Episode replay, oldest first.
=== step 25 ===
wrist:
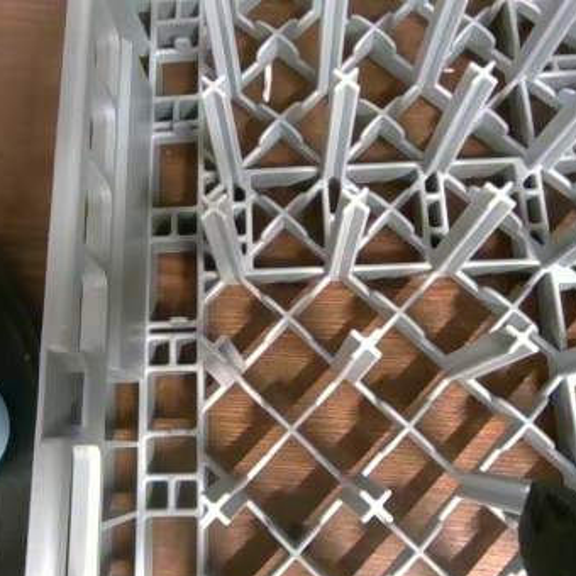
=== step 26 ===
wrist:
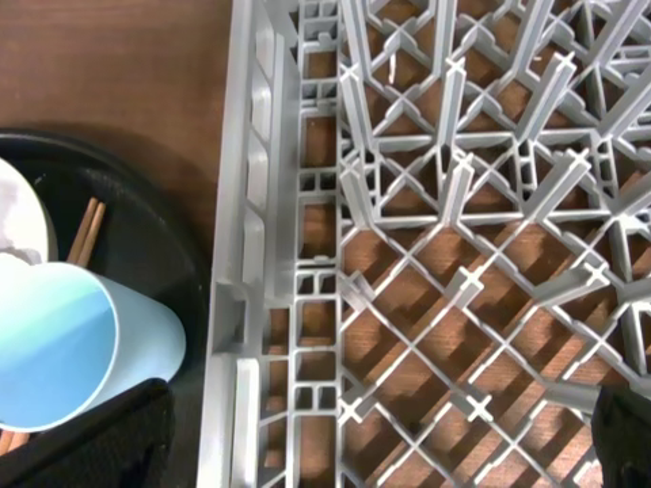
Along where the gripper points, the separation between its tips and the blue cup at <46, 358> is 11.7 centimetres.
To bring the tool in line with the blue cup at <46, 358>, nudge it left.
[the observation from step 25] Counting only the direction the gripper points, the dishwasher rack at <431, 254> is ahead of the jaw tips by 18.7 centimetres.
